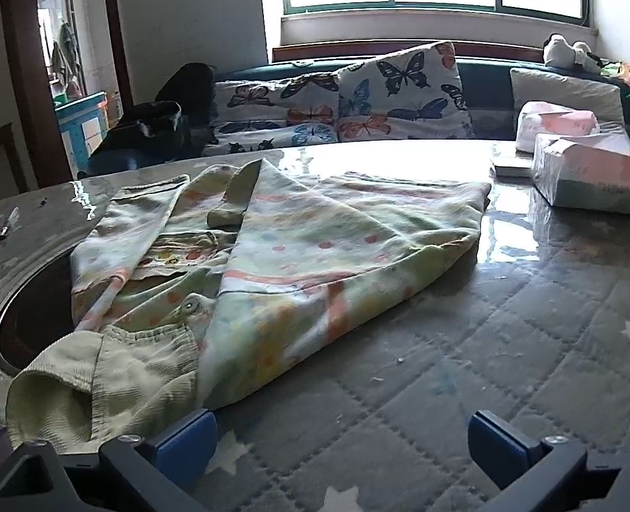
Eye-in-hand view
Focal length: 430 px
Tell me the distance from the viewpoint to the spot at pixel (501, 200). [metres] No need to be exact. 0.39
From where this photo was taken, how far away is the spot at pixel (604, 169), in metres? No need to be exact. 0.33
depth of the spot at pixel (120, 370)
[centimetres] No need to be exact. 21
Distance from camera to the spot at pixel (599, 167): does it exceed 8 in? Yep
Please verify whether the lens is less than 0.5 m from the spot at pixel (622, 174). Yep
